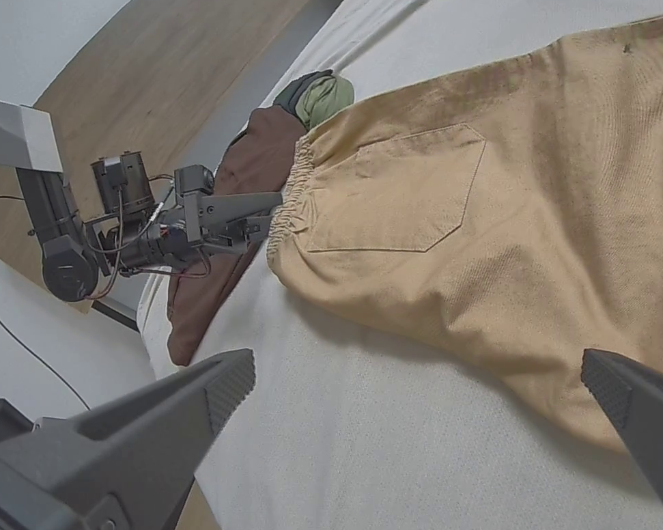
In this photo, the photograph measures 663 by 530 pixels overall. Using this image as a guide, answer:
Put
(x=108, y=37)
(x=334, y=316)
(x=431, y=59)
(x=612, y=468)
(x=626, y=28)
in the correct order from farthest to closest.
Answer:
(x=108, y=37)
(x=431, y=59)
(x=334, y=316)
(x=626, y=28)
(x=612, y=468)

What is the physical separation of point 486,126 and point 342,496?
281 mm

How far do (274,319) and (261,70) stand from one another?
2.933 feet

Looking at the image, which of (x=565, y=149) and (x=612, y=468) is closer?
(x=612, y=468)

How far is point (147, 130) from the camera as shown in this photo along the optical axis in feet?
2.824

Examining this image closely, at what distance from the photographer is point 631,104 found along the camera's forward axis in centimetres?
14.8

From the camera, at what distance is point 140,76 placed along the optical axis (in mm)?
824

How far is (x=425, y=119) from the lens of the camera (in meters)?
0.286

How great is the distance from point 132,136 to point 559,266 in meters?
0.991

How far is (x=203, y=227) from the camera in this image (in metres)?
0.331

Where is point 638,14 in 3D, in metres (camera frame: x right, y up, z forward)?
(0.236, 0.188, 0.161)

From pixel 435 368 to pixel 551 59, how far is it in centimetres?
23.6

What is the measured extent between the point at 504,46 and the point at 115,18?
1010 mm

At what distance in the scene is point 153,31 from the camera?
2.664 ft

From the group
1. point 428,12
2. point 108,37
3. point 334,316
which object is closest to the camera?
point 334,316

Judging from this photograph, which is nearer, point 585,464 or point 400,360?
point 585,464

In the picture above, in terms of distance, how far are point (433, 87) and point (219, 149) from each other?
82.5cm

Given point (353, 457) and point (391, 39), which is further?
point (391, 39)

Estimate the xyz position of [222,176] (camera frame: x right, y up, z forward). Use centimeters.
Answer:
(-19.0, 14.4, 59.8)

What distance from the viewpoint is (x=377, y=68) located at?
0.487 meters

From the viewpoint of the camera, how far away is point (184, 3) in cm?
83.0

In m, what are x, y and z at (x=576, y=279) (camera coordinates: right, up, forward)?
(0.117, -0.012, 0.148)

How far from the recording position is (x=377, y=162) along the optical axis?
0.311m
